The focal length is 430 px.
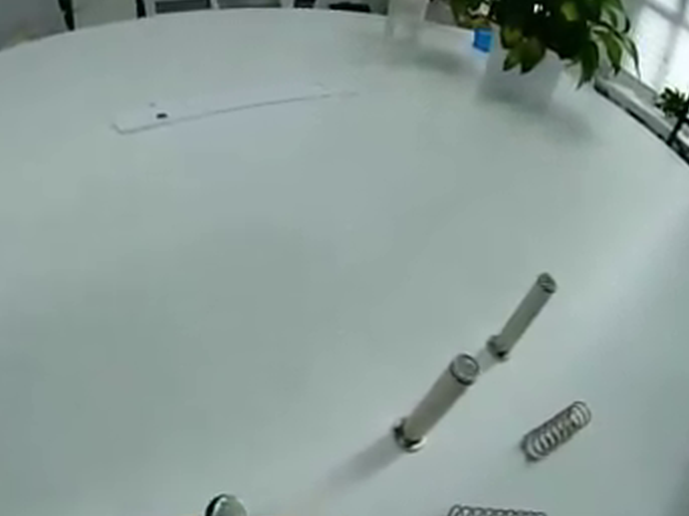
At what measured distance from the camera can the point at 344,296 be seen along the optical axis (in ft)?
0.79

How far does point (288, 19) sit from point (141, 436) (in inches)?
37.86

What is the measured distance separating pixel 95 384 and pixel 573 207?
1.560 ft

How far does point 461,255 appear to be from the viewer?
0.982ft

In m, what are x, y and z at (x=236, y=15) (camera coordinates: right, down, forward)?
(-0.206, -0.569, 0.845)

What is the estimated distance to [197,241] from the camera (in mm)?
248

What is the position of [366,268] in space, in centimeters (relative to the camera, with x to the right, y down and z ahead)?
(1.4, 0.6, 26.3)

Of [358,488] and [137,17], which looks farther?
[137,17]

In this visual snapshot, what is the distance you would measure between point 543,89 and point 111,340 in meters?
0.80

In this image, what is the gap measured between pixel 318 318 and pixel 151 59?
19.90 inches

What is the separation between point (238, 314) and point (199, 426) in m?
0.07

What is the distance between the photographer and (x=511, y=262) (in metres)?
0.31

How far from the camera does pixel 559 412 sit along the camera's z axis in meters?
0.21

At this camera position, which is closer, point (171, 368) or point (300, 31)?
point (171, 368)

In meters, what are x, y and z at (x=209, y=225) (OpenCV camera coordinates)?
(-0.084, -0.022, 0.261)

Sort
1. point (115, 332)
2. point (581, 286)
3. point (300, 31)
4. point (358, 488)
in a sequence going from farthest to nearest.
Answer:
1. point (300, 31)
2. point (581, 286)
3. point (115, 332)
4. point (358, 488)

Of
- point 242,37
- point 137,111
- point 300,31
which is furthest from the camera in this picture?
point 300,31

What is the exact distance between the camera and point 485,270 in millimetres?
295

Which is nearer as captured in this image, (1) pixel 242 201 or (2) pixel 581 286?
(1) pixel 242 201

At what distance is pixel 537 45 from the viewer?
61.6 centimetres

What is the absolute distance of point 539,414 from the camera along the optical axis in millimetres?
213

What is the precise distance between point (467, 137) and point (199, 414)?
437mm

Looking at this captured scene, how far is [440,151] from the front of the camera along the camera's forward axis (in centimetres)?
42.9
